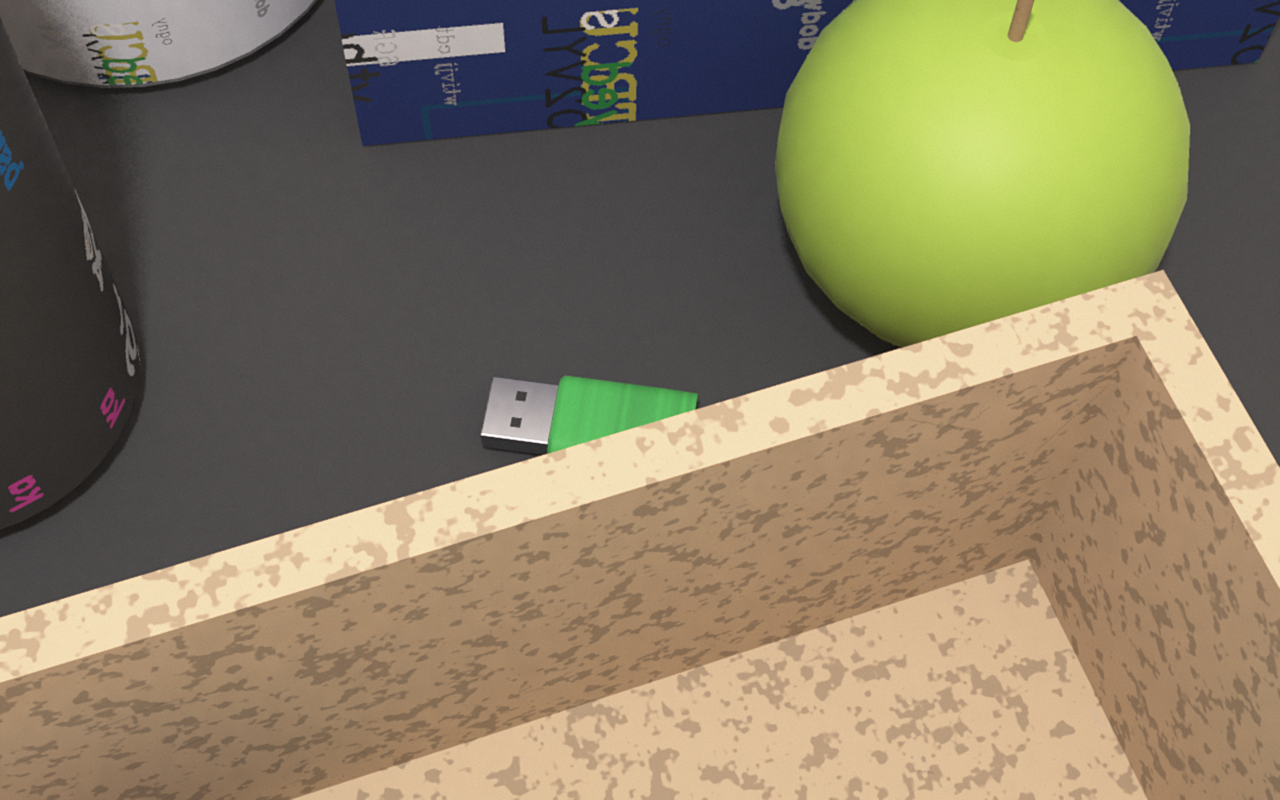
What's the distance to the USB stick at x=572, y=412 from the camera position?
Answer:
Looks like 312mm.
What depth does the camera see the surface at x=1078, y=452 at?
Answer:
Somewhere near 271mm.
Work out how far the surface at x=807, y=32 is from the camera's viewpoint.
Answer:
Approximately 336mm.
Tell me how far into the scene the surface at x=1161, y=689 sits, measured from the camera.
Answer:
Depth: 267mm.
